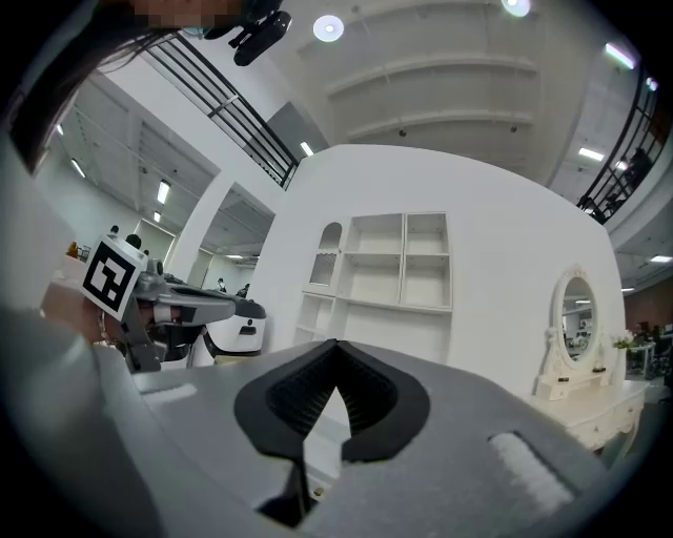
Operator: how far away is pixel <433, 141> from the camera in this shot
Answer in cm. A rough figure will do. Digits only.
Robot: 308
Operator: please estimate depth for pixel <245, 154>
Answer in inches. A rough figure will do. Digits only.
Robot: 65
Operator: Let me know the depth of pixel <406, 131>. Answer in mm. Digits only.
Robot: 3353
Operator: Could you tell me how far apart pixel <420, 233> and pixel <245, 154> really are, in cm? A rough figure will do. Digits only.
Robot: 225
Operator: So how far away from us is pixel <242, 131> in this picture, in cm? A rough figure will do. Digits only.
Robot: 184
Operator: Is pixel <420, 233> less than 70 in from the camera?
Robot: yes
